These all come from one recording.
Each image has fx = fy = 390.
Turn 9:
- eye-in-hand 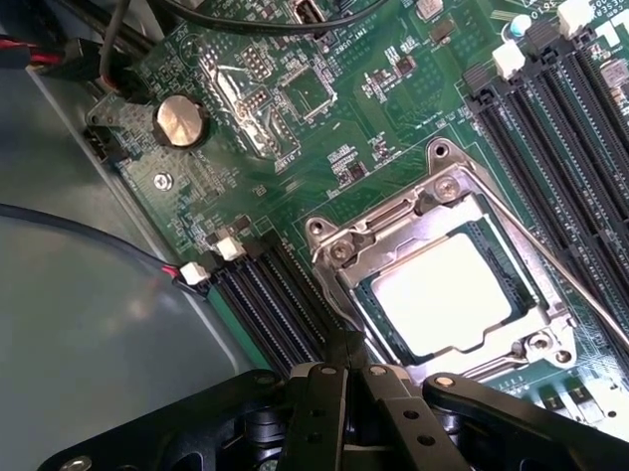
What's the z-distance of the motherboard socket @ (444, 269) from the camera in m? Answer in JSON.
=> {"answer_m": 0.148}
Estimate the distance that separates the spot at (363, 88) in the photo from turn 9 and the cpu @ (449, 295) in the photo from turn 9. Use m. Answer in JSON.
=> {"answer_m": 0.085}
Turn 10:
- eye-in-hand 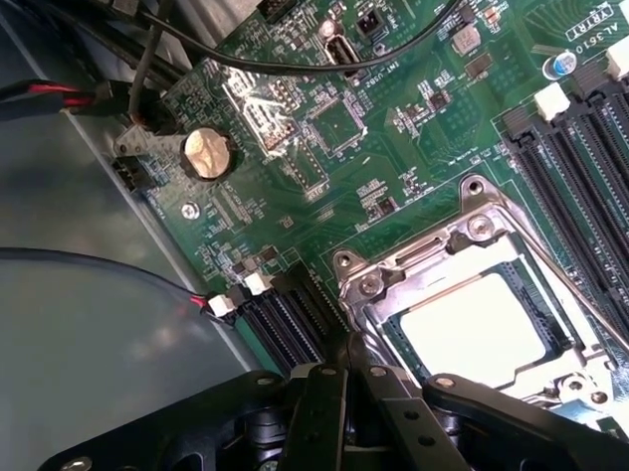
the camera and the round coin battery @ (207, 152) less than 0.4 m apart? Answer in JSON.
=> {"answer": true}
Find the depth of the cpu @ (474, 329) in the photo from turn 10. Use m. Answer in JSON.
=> {"answer_m": 0.146}
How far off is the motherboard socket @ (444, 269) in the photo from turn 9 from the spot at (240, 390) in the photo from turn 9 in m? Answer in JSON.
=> {"answer_m": 0.088}
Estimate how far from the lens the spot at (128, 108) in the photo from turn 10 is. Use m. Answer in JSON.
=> {"answer_m": 0.135}
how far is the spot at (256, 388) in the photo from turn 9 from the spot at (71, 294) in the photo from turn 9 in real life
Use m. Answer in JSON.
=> {"answer_m": 0.073}
